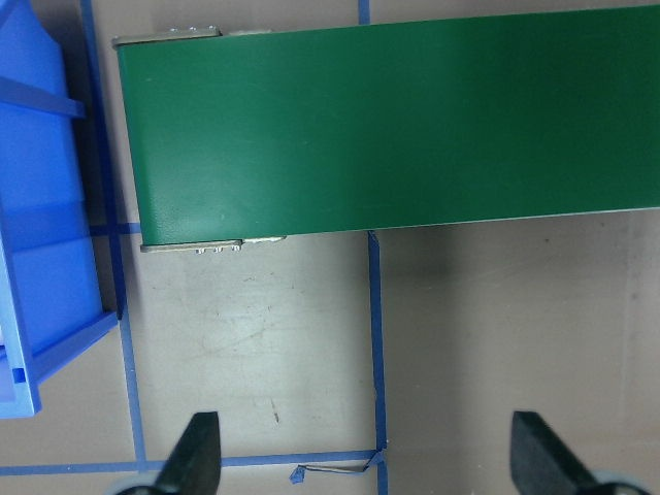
<question>State the distance between the gripper fingertips and the blue bin at 54,317. Round it.</question>
<answer>12 inches.</answer>
